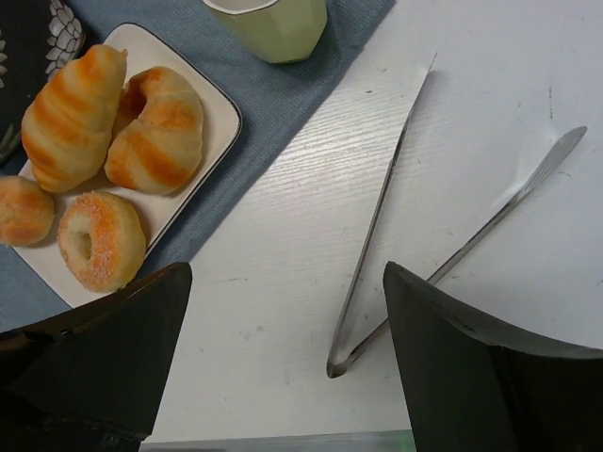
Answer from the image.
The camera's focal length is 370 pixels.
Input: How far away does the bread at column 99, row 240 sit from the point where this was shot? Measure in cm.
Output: 30.9 centimeters
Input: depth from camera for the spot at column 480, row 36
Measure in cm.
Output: 29.5 centimeters
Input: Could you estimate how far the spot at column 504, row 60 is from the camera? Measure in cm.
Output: 29.3 centimeters
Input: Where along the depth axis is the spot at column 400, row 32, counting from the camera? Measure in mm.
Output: 308 millimeters
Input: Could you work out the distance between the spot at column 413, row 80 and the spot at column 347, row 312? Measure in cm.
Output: 20.7 centimeters
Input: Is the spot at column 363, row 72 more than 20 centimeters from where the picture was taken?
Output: yes
